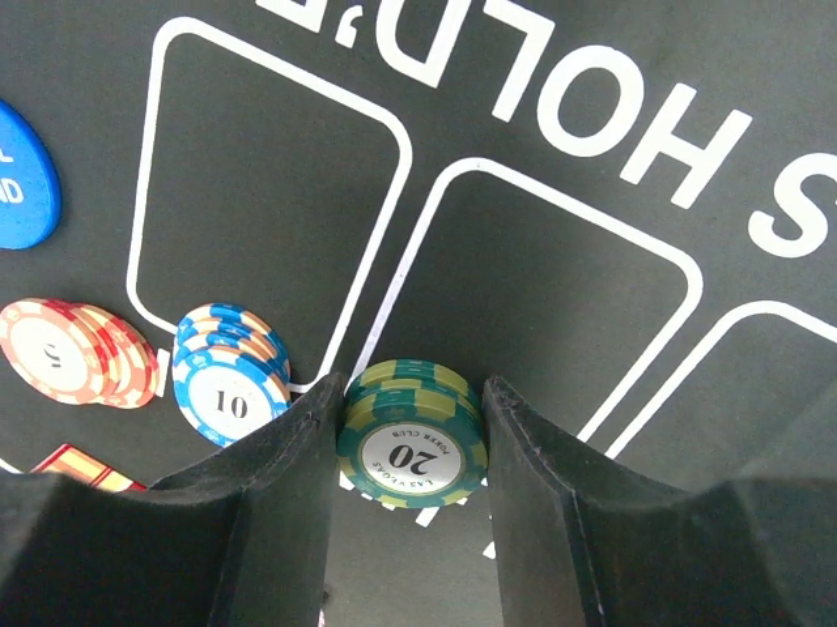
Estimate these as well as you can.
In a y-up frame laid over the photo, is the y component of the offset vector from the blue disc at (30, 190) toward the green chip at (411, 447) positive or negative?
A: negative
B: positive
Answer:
A
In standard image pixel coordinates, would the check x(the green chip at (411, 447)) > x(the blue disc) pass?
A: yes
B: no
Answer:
A
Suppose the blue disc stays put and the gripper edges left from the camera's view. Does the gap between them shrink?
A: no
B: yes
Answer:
B
